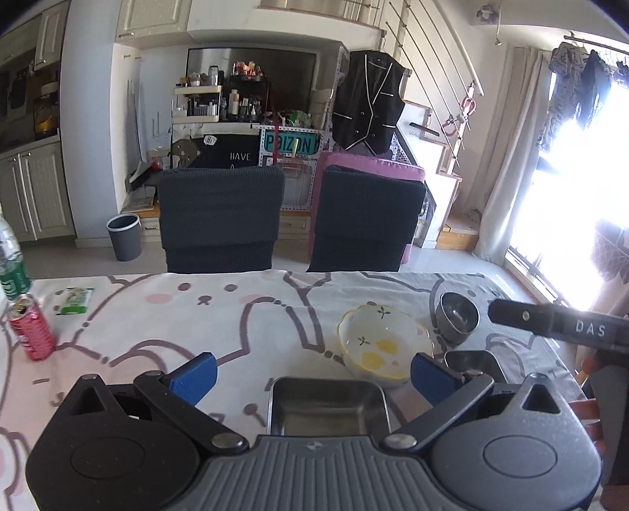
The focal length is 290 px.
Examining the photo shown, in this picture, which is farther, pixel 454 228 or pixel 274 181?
pixel 454 228

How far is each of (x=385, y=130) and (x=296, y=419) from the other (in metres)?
1.887

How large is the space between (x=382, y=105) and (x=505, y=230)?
1.749 meters

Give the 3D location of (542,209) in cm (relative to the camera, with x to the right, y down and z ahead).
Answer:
(221.1, -75.3, 213.3)

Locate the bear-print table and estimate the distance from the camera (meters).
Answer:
(165, 330), 0.417 meters

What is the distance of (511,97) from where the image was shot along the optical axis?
1.964 metres

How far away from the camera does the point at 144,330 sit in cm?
40.6

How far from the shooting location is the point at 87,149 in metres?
1.358

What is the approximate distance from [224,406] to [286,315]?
192mm

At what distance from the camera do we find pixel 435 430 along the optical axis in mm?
63

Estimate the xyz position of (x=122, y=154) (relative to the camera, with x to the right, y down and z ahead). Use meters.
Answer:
(-1.367, -0.952, 1.621)

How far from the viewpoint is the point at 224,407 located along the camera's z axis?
33.7cm

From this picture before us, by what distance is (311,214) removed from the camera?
6.569 feet

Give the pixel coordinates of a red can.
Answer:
(31,332)

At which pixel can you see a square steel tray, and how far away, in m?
(328, 405), 0.358 m

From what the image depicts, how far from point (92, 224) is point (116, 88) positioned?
39.39 inches

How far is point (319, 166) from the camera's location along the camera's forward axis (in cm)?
177.9

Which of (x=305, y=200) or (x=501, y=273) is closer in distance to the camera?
(x=305, y=200)

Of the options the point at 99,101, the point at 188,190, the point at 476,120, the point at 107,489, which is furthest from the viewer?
the point at 476,120

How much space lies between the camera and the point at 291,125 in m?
1.704
